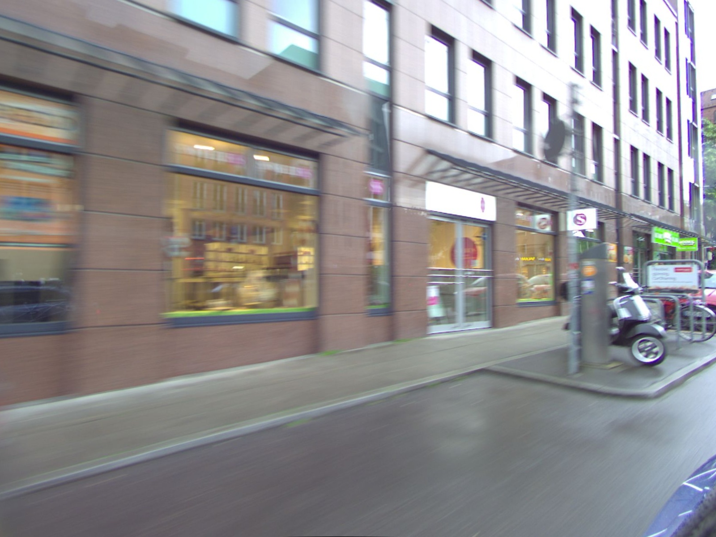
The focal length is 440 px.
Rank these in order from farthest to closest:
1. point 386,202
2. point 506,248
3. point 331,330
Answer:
1. point 506,248
2. point 386,202
3. point 331,330

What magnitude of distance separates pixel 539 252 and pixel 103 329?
12861 millimetres

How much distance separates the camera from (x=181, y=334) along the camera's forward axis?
5.93m

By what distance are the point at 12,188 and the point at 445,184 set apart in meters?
7.72

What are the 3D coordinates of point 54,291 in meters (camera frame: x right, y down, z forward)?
(-3.50, 0.25, 4.99)

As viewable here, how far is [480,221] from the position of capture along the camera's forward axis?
10.8 m

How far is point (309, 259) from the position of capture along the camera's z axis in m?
7.71

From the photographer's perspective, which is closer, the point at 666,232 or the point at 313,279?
the point at 313,279

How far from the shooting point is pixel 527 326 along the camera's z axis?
10911 mm

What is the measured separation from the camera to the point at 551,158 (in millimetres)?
13672

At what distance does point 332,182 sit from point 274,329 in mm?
2574

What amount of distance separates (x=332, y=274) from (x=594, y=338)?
4.10m

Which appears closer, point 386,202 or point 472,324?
point 386,202

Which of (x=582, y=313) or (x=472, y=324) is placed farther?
(x=472, y=324)

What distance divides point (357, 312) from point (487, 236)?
4867mm

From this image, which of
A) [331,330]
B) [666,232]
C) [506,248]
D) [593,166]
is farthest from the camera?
[666,232]

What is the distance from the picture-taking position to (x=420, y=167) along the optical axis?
9.17 meters

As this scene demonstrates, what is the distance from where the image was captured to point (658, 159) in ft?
66.0

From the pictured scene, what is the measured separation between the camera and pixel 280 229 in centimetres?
1588

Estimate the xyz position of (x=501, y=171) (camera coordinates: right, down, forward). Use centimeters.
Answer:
(327, -212, 1021)

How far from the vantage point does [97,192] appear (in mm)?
5152

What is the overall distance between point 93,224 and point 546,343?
7735 millimetres

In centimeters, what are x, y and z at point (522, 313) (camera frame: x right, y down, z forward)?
(437, 116, 1204)
